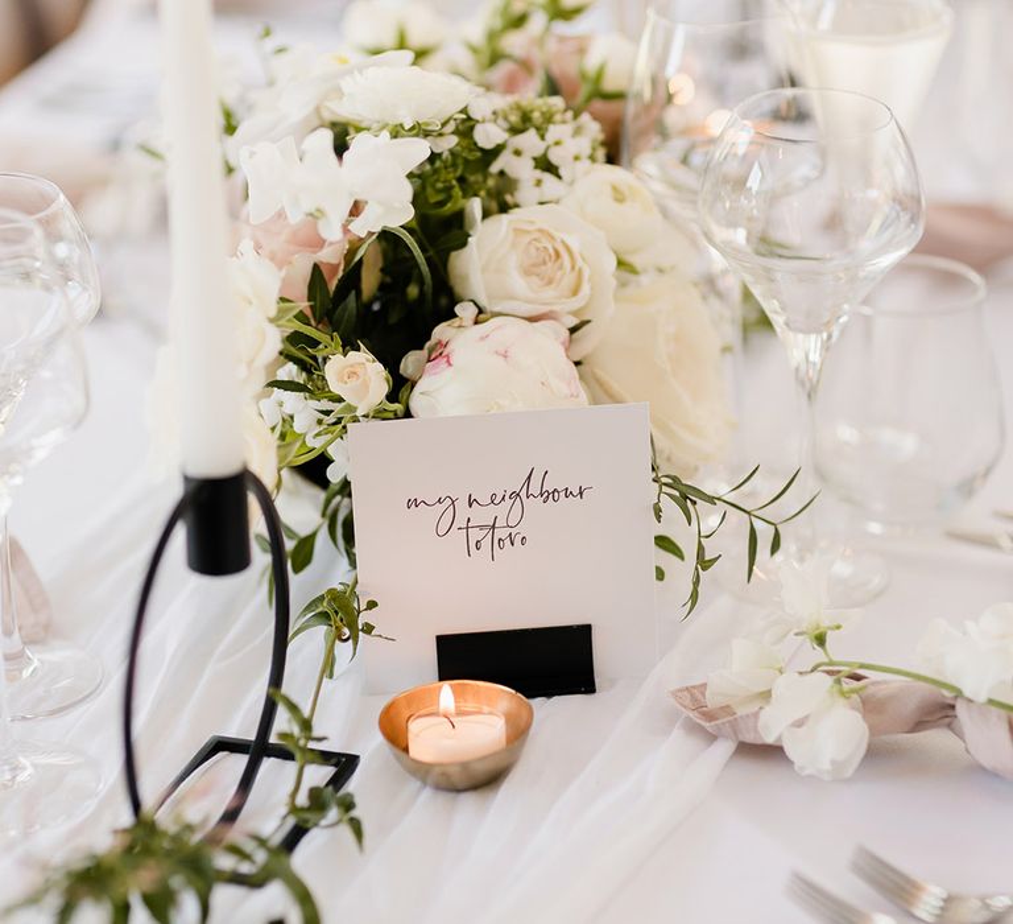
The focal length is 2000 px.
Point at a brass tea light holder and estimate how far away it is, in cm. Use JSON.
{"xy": [463, 706], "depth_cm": 79.5}
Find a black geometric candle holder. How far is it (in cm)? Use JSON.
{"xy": [227, 559], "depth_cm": 68.3}
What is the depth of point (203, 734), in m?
0.822
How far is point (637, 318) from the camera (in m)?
0.926
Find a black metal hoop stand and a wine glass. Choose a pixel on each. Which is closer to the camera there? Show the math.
Black metal hoop stand: at (276, 648), depth: about 74.3 cm
Wine glass: at (814, 243), depth: about 86.7 cm
Compare the depths: 74.3 < 86.7
Closer to the camera: black metal hoop stand
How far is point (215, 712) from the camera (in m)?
0.837
